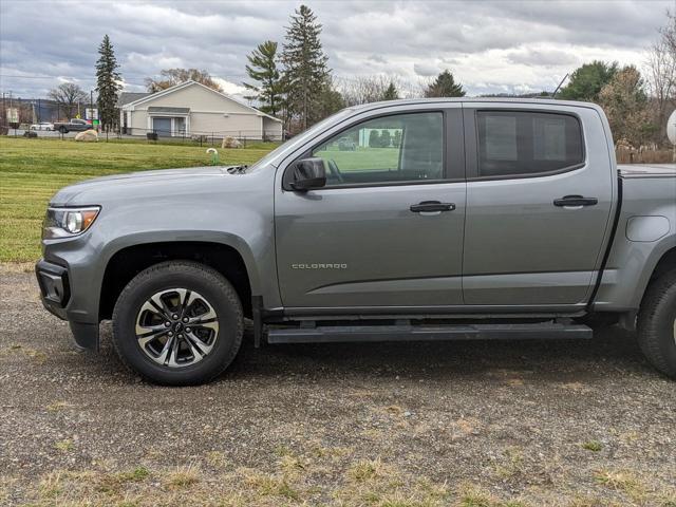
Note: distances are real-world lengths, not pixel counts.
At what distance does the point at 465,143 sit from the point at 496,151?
9.0 inches

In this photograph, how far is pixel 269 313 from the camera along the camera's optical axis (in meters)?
4.46

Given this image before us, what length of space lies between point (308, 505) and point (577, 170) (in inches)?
111

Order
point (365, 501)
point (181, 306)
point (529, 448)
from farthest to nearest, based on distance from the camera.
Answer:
point (181, 306)
point (529, 448)
point (365, 501)

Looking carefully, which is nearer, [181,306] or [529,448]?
[529,448]

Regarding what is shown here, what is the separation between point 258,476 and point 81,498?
812 mm

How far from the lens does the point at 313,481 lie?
3.28 metres

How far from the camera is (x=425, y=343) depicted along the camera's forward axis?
5.54 meters

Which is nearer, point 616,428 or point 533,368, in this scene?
point 616,428

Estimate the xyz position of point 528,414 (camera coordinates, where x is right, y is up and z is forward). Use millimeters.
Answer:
(1176, -993, 4137)

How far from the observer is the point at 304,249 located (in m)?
4.34

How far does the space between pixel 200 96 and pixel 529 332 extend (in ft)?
212

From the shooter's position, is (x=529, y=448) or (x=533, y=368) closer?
(x=529, y=448)

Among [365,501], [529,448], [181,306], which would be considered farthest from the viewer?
[181,306]

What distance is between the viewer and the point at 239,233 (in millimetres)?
4266

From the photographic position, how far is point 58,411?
4.03 meters

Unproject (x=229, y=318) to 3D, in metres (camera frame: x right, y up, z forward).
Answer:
(-0.71, -0.42, 4.37)

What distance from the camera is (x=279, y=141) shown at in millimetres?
68188

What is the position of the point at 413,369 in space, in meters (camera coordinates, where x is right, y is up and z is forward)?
(0.55, -0.85, 4.93)

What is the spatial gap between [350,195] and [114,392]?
199cm

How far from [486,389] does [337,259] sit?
1.35m

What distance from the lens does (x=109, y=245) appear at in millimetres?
4230

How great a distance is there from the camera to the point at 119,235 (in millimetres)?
4230
